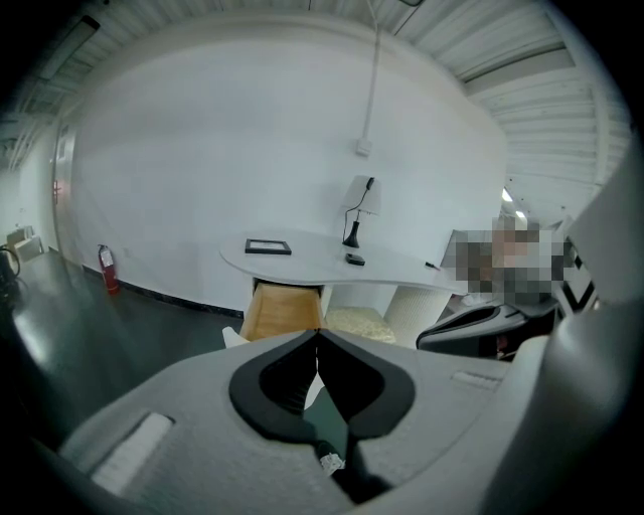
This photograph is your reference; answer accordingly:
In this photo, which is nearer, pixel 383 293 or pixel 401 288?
pixel 401 288

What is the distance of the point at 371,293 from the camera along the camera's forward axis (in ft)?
3.85

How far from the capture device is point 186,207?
29.84 inches

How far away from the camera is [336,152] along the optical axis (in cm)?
80.0

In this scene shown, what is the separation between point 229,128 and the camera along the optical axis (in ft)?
2.13

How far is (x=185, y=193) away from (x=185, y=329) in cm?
93.0

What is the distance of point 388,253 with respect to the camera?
0.86 m

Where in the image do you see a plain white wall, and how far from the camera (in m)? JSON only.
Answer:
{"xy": [200, 151], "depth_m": 0.661}

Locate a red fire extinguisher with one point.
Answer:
[106, 269]

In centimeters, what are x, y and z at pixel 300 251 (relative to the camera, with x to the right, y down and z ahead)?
(-7.8, -1.7, 57.3)

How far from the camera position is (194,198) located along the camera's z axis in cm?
75.2

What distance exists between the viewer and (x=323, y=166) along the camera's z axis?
820 mm

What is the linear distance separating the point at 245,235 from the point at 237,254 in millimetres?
210

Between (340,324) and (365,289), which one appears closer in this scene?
(340,324)

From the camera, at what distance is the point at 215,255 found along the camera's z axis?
899mm

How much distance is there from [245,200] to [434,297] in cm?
114.6

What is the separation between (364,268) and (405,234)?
72.4cm

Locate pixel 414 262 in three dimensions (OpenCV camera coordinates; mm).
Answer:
(539, 32, 799)

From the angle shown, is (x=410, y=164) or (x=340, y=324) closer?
(x=340, y=324)
